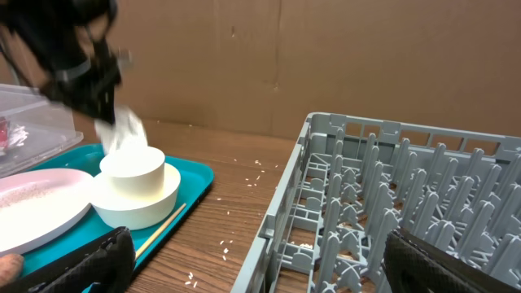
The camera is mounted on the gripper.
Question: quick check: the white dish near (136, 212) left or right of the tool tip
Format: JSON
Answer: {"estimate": "left"}

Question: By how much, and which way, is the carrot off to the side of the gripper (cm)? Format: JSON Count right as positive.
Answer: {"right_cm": -24.7}

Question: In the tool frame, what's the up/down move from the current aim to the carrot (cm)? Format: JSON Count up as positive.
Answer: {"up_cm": -15.2}

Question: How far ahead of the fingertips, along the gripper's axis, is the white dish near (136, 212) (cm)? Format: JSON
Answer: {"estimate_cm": 18.3}

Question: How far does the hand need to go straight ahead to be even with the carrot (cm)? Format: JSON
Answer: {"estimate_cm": 11.7}

